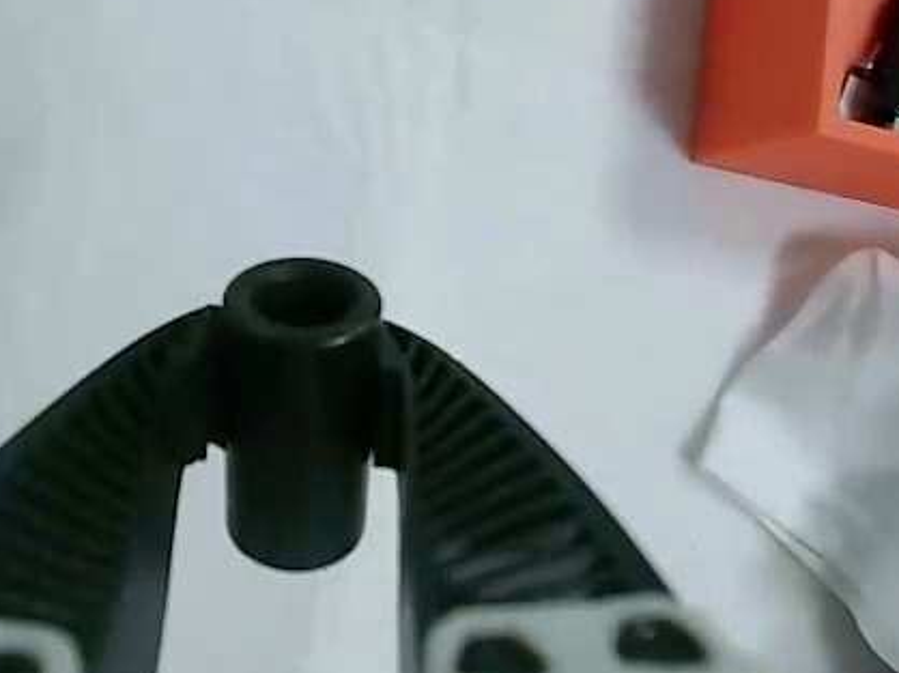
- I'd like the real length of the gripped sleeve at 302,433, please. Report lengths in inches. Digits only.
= 1.7
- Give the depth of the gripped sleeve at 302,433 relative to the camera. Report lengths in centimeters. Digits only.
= 12.1
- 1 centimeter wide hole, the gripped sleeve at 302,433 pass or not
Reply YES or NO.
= NO.
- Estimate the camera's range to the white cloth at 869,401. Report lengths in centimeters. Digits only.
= 26.1
